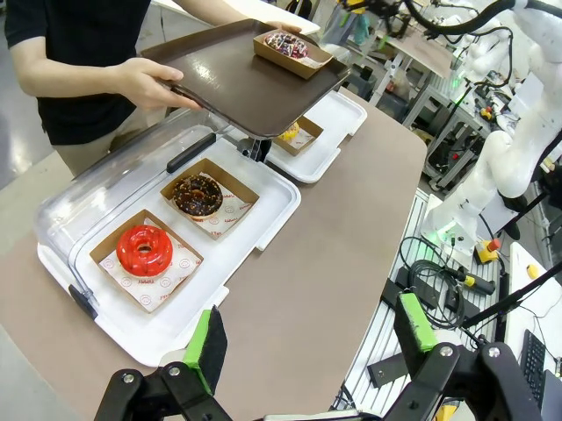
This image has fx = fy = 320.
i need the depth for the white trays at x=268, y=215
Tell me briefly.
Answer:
About 0.622 m.
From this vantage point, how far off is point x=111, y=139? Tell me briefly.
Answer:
Roughly 0.748 m from the viewpoint.
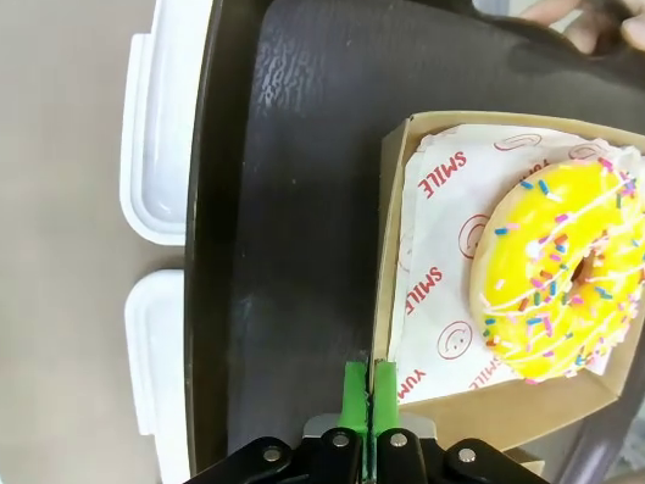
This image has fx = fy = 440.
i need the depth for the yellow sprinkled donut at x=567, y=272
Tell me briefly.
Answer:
About 0.138 m.
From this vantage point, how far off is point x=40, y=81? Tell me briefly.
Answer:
Roughly 0.334 m from the viewpoint.
